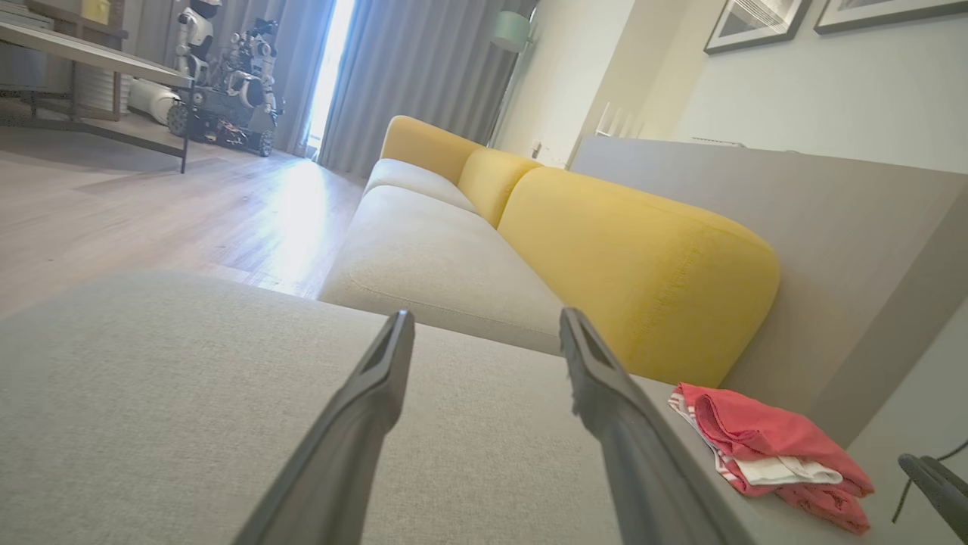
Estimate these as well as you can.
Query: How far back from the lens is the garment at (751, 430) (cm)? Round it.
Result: It's roughly 41 centimetres from the lens.
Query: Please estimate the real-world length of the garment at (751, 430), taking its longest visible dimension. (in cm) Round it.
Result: It comes to about 22 centimetres.
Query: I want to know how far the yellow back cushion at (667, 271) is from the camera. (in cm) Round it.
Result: Its depth is about 74 centimetres.
